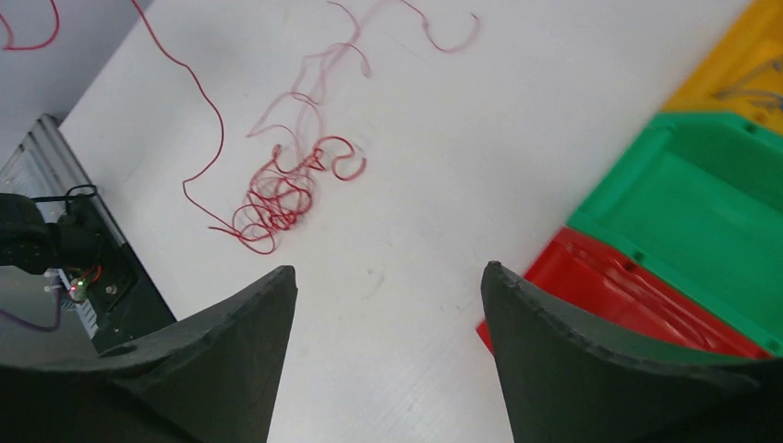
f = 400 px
Please estimate the fingertips' distance from the yellow bin located at (735, 83). Measure in metres. Format: JSON
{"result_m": 0.342}

